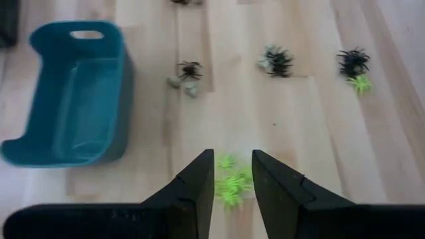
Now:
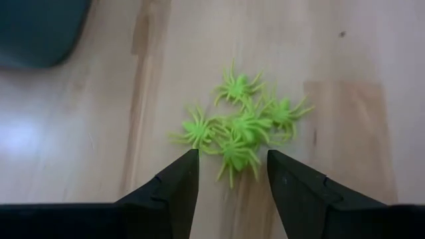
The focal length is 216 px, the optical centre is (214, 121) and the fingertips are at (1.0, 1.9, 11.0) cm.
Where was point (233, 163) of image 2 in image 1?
[229, 202]
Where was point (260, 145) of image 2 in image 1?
[241, 192]
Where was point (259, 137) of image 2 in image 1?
[240, 188]
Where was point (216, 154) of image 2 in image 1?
[220, 199]
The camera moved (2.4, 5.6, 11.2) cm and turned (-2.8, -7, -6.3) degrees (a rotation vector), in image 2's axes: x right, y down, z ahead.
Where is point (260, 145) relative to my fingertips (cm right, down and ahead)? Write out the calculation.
In image 1: (241, 192)
Lens distortion: small
Without the rotation = (241, 192) rotated by (2.8, 7, 6.3) degrees = (260, 186)
Shift in y = 186 - 145 = 41 px
Pixels from centre = 186 - 121 = 65 px
Depth = (focal length × move down - pixels from centre × move ahead) / shift = (216 × 5.6 - 65 × 11.2) / 41 = (1209.6 - 728) / 41 = 481.6 / 41 = 11.7 cm
Right of the camera = (x - centre x) × depth / focal length = (260 - 214) × 11.7 / 216 = 2.5 cm
Down from the camera = (y - centre y) × depth / focal length = (145 - 121) × 11.7 / 216 = 1.3 cm
Offset = (right, down, depth) - fingertips = (2.5, 1.3, 11.7) - (1.0, 1.9, 11.0) = (1.5, -0.6, 0.7) cm
Between the fingers? maybe
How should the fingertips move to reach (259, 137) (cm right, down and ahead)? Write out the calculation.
In image 1: (240, 188)
Lens distortion: small
Without the rotation = (240, 188) rotated by (2.8, 7, 6.3) degrees = (260, 182)
Shift in y = 182 - 137 = 45 px
Pixels from centre = 182 - 121 = 61 px
Depth = (focal length × move down - pixels from centre × move ahead) / shift = (216 × 5.6 - 61 × 11.2) / 45 = (1209.6 - 683.2) / 45 = 526.4 / 45 = 11.7 cm
Right of the camera = (x - centre x) × depth / focal length = (259 - 214) × 11.7 / 216 = 2.4 cm
Down from the camera = (y - centre y) × depth / focal length = (137 - 121) × 11.7 / 216 = 0.9 cm
Offset = (right, down, depth) - fingertips = (2.4, 0.9, 11.7) - (1.0, 1.9, 11.0) = (1.4, -1.0, 0.7) cm
Between the fingers? maybe
